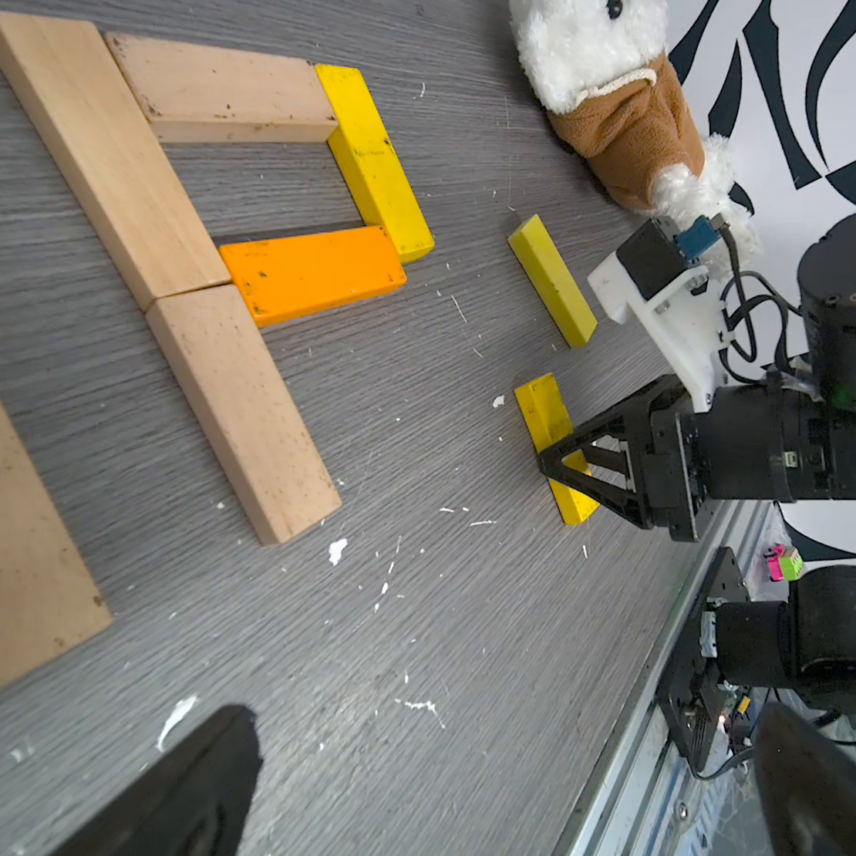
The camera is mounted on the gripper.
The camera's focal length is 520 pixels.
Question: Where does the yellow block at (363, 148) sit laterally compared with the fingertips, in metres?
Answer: Left 0.064 m

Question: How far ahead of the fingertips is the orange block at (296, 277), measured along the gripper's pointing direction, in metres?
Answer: 0.162 m

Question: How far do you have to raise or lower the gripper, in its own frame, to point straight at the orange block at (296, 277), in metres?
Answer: Up 0.049 m

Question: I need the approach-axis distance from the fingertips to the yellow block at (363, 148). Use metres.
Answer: 0.233 m

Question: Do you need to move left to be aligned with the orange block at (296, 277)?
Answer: Yes

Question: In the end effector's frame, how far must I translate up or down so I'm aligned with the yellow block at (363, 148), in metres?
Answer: Up 0.095 m

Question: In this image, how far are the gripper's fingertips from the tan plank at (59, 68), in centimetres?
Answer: 22.7 cm

